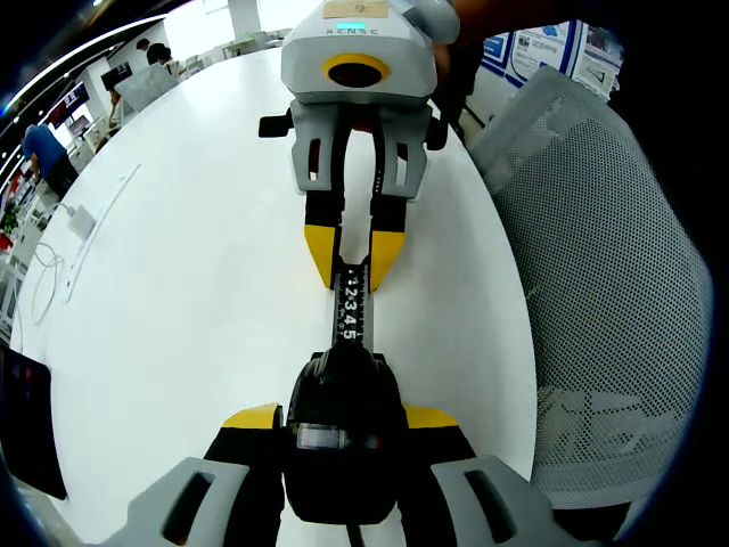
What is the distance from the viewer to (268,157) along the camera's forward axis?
0.846 ft

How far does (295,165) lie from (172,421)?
0.21 m

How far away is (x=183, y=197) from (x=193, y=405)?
239 millimetres

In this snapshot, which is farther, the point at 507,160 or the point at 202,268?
the point at 507,160

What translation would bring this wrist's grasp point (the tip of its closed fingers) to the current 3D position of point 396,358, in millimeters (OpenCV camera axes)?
(29, -11, 44)

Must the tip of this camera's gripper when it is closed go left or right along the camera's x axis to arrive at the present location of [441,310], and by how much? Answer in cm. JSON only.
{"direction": "right", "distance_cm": 6.6}

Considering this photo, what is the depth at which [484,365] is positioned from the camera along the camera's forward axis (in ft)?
0.51

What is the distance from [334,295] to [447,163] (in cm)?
22.2

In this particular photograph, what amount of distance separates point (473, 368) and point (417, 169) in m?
0.14

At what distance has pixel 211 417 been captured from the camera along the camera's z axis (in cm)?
13.8

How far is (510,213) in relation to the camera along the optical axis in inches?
9.64

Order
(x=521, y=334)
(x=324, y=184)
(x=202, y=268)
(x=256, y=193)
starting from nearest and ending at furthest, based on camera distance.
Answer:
(x=324, y=184), (x=521, y=334), (x=202, y=268), (x=256, y=193)

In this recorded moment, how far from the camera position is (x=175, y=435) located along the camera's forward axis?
5.03 inches

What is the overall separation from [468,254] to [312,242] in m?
0.14

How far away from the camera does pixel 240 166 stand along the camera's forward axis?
0.829 ft

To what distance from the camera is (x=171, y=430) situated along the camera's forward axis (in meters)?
0.13

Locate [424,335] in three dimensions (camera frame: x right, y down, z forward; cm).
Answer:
(5.4, 3.4, 16.7)

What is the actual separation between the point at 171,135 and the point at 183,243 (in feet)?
1.27

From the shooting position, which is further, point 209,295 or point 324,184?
point 209,295

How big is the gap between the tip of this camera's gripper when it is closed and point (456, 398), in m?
0.08

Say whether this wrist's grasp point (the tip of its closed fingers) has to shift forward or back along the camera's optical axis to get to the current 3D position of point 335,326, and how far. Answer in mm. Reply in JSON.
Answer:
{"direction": "forward", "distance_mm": 52}

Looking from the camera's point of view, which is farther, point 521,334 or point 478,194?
point 478,194

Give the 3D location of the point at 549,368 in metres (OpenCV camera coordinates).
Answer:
(0.187, 0.074, 0.160)

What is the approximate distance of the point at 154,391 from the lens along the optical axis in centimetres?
14.1

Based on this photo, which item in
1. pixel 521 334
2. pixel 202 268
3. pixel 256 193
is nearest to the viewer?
pixel 521 334

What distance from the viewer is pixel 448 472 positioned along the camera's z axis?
5.0cm

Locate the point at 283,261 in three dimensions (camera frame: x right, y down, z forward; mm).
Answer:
(-54, -22, 193)
